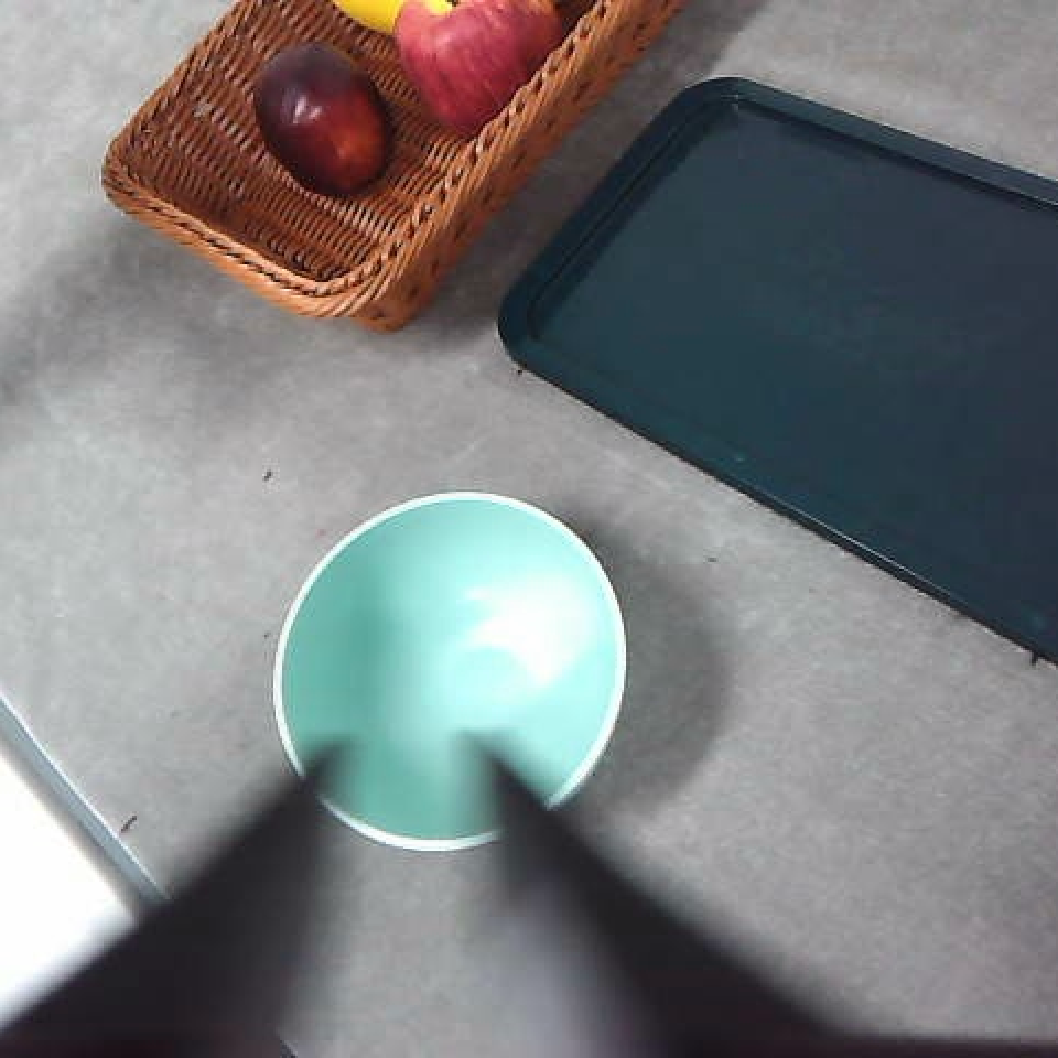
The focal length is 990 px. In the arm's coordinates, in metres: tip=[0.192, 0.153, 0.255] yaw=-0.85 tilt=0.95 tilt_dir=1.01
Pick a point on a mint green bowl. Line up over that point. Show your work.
Mint green bowl: at (450, 662)
Going straight down, the gripper lands at: (675, 970)
Error right in the picture: about -0.068 m
Error up in the picture: about 0.108 m
Picture right, in the arm's axes = (cos(yaw), sin(yaw)) = (cos(-0.85), sin(-0.85)) = (0.660, -0.751)
Picture up, in the arm's axes = (-sin(yaw), cos(yaw)) = (0.751, 0.660)
Move = error right * picture right + error up * picture up = -0.068 * (0.660, -0.751) + 0.108 * (0.751, 0.660) = (0.036, 0.122) m
Goal = tip + move = (0.192, 0.153) + (0.036, 0.122) = (0.228, 0.275) m
Length of the move = sqrt(0.036^2 + 0.122^2) = 0.127 m
Already lined up (within 0.02 m)? 0.127 >= 0.02, so no
